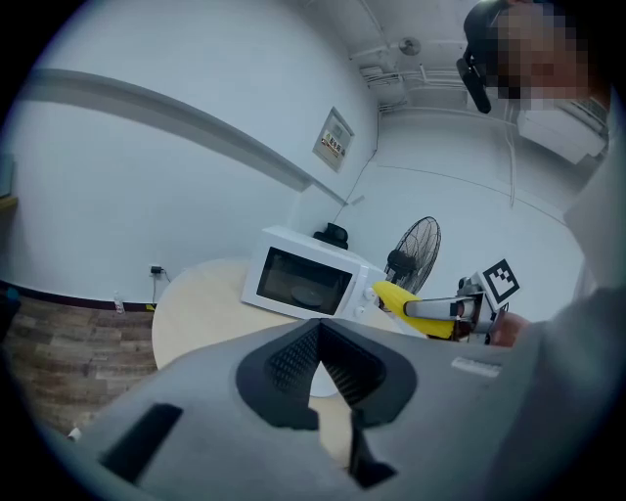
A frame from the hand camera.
Which one is deeper in the image, point (205, 169) or the cob seen at (397, 297)? -> Point (205, 169).
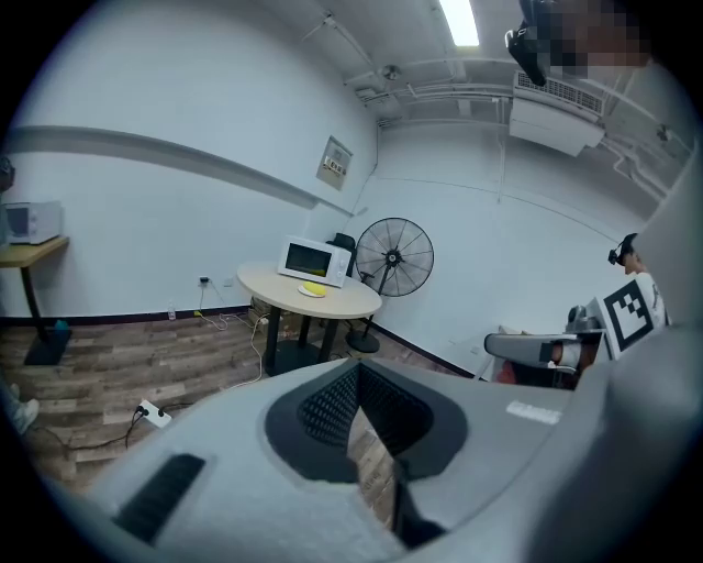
Which one is deeper in the image, point (291, 169) or the cob seen at (314, 289)? -> Point (291, 169).
